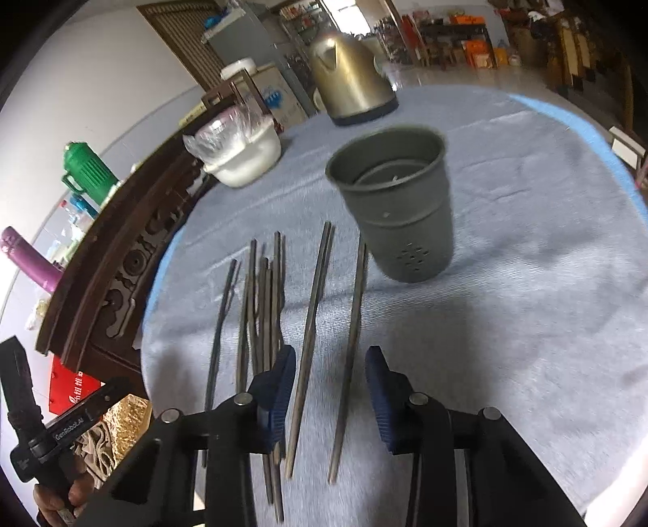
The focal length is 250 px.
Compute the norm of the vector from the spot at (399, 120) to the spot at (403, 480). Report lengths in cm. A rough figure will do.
49cm.
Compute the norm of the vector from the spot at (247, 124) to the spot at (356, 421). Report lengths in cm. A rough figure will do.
48cm.
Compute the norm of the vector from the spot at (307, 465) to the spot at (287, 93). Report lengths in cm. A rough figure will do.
257cm.
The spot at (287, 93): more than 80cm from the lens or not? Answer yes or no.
Yes.
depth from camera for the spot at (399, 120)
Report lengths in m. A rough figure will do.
0.36m.
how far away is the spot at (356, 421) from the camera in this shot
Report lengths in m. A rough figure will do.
0.15m.
